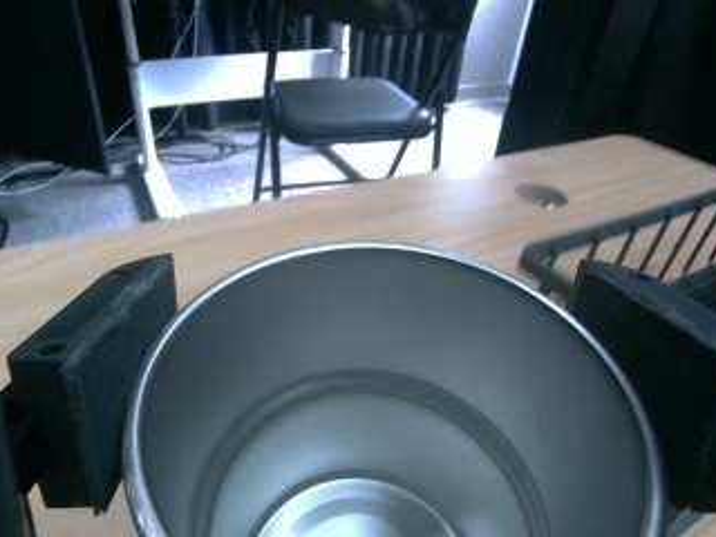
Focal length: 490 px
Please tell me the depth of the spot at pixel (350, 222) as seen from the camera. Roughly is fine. Around 0.40 m.
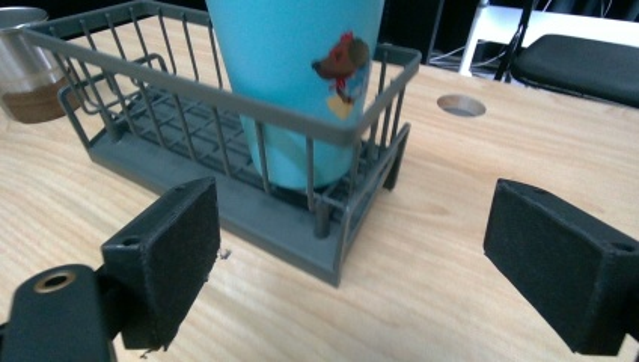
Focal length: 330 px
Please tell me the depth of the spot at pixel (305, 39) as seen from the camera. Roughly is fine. Around 0.12 m.
